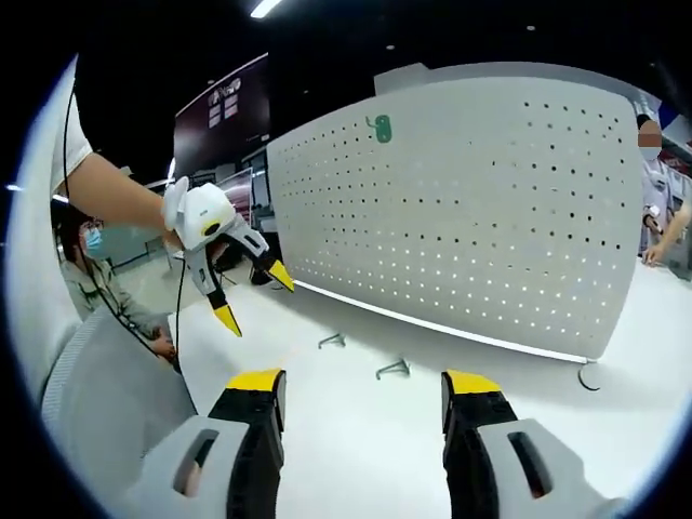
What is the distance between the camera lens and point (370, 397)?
0.243 metres

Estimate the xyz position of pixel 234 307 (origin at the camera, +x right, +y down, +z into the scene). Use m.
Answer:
(-0.301, 0.100, 0.487)

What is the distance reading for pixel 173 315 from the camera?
455mm

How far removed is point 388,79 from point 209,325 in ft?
10.656

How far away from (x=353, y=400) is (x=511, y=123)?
380 millimetres

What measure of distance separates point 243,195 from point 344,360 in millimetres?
726

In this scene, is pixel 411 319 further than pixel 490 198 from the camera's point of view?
Yes

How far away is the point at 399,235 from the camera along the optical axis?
0.342m

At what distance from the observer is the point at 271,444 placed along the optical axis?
0.062 meters

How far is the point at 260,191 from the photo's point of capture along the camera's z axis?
5112mm

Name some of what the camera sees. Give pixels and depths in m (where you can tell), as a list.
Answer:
- pegboard (486,227): 0.254 m
- mounted hook (382,130): 0.294 m
- seated person (92,281)

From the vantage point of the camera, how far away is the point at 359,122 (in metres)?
0.312

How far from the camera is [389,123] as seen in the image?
0.283 m

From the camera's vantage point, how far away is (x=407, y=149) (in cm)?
28.3

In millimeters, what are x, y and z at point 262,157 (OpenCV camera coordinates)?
(-2522, -2841, 5092)

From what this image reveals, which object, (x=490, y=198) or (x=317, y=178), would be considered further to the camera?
(x=317, y=178)

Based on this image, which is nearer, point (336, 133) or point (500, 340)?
point (500, 340)

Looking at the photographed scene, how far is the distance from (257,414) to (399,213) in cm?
31.1
